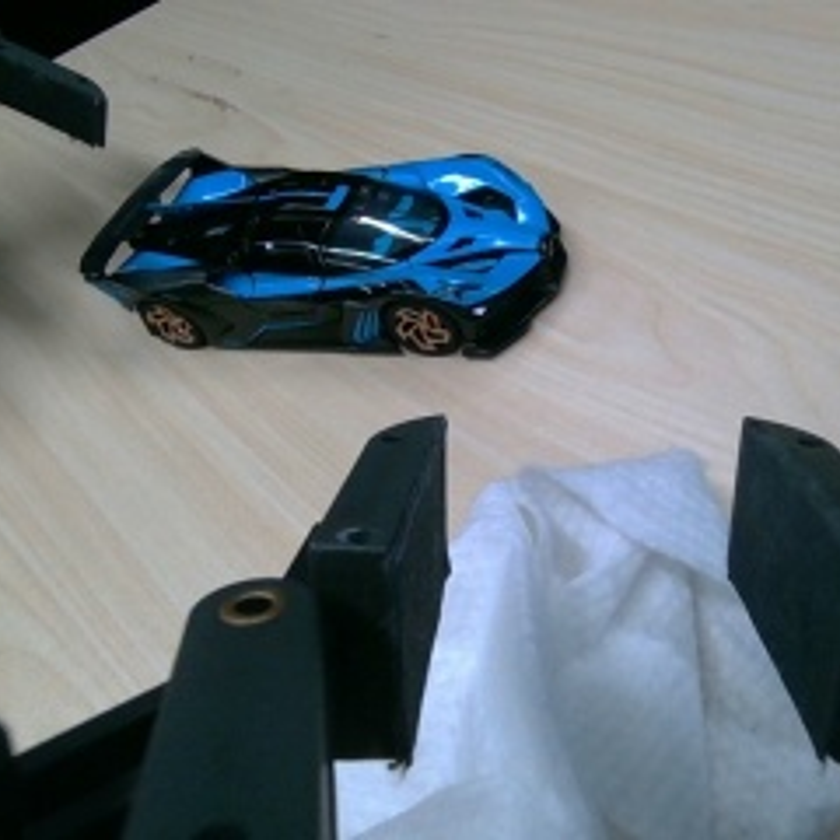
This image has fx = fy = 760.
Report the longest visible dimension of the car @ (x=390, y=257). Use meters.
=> 0.153 m
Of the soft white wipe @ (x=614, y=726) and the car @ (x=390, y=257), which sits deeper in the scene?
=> the car
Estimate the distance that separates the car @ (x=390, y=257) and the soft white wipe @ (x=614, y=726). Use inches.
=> 5.6 in
